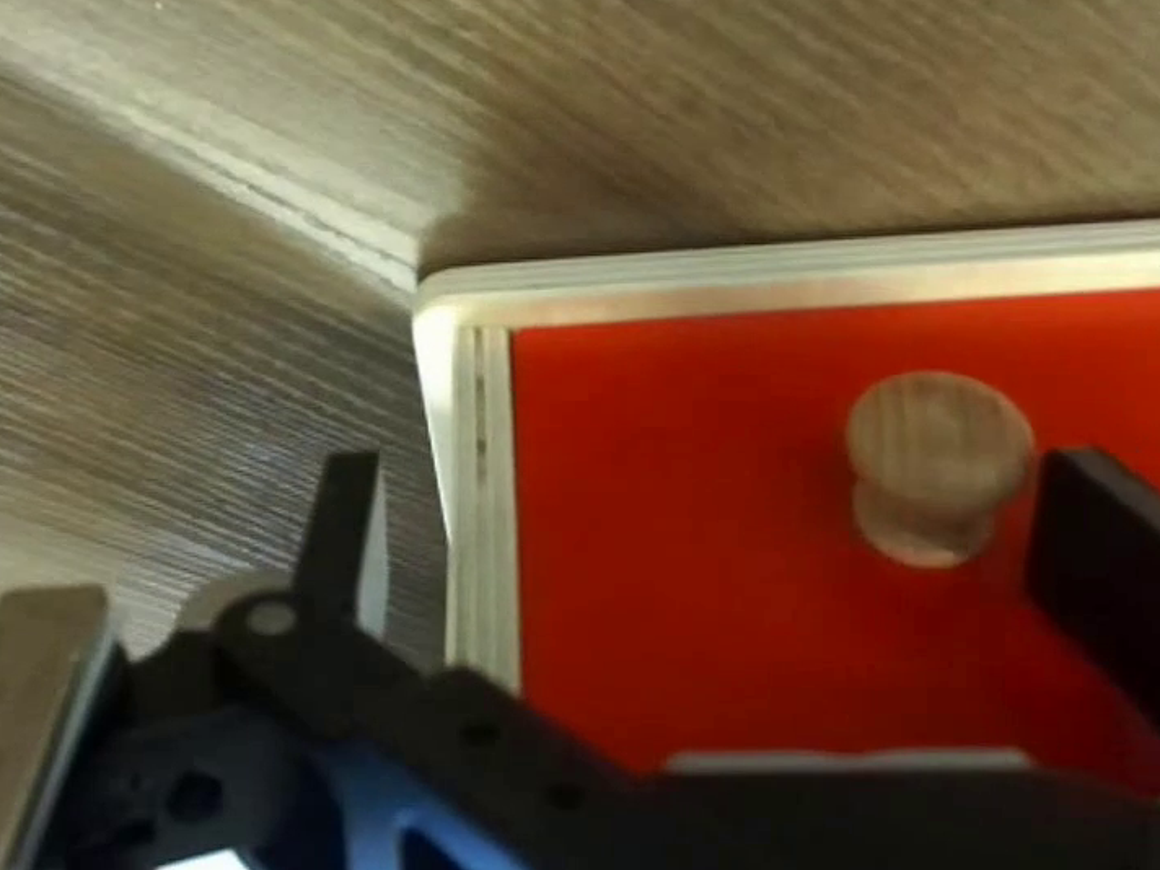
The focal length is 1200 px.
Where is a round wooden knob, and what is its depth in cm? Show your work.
Location: (939, 468)
Edge pixels: (873, 548), (980, 381)
Size in pixels = √((980 - 873)² + (548 - 381)²) = 198 px
True size ≈ 2.8 cm
Distance = focal length × true size / size in pixels = 1200 × 2.8 / 198 = 17.0 cm
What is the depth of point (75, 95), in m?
0.193
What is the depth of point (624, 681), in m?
0.158
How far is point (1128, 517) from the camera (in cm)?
13.8
